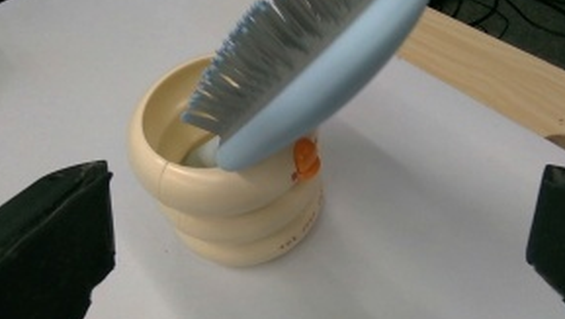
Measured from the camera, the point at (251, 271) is 0.270 m away.
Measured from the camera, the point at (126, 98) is 0.372 m away.
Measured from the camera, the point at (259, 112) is 0.132 m away.
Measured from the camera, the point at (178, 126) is 0.247 m away.
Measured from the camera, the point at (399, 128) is 0.320 m away.
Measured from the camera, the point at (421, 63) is 0.387 m away.
